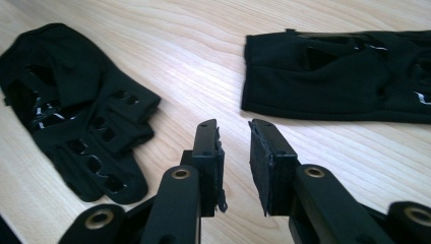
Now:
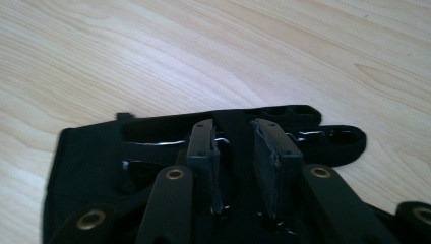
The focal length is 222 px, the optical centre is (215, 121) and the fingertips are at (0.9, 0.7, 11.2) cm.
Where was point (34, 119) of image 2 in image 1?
[215, 33]
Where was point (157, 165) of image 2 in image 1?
[329, 54]
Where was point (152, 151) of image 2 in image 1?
[327, 44]
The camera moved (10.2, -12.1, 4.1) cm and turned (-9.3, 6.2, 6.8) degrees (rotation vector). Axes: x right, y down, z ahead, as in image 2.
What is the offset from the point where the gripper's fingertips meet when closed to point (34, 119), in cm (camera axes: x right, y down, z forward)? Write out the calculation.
In image 1: (215, 33)
Lens distortion: small
Without the rotation = (215, 33) rotated by (9.3, -6.2, -6.8) degrees = (176, -11)
Disparity in x = 176 - 34 = 142 px
Pixels from centre = 176 - 215 = -39 px
Depth = (focal length * move right - pixels from centre * move ahead) / disparity = (222 * 10.2 - (-39) * 4.1) / 142 = (2264.4 - (-159.9)) / 142 = 2424.3 / 142 = 17.1 cm
Right of the camera = (x - centre x) * depth / focal length = (34 - 215) * 17.1 / 222 = -13.9 cm
Down from the camera = (y - centre y) * depth / focal length = (119 - 121) * 17.1 / 222 = -0.2 cm
Offset = (right, down, depth) - fingertips = (-13.9, -0.2, 17.1) - (0.9, 0.7, 11.2) = (-14.8, -0.9, 5.9) cm
Is that point where the fingertips would close? no
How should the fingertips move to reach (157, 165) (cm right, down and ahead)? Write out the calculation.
In image 1: (329, 54)
Lens distortion: small
Without the rotation = (329, 54) rotated by (9.3, -6.2, -6.8) degrees = (296, 4)
Disparity in y = 4 - 165 = -161 px
Pixels from centre = 4 - 121 = -117 px
Depth = (focal length * move down - pixels from centre * move ahead) / disparity = (222 * (-12.1) - (-117) * 4.1) / (-161) = (-2686.2 - (-479.7)) / (-161) = -2206.5 / (-161) = 13.7 cm
Right of the camera = (x - centre x) * depth / focal length = (157 - 215) * 13.7 / 222 = -3.6 cm
Down from the camera = (y - centre y) * depth / focal length = (165 - 121) * 13.7 / 222 = 2.7 cm
Offset = (right, down, depth) - fingertips = (-3.6, 2.7, 13.7) - (0.9, 0.7, 11.2) = (-4.5, 2.0, 2.5) cm
Is that point where the fingertips would close? no
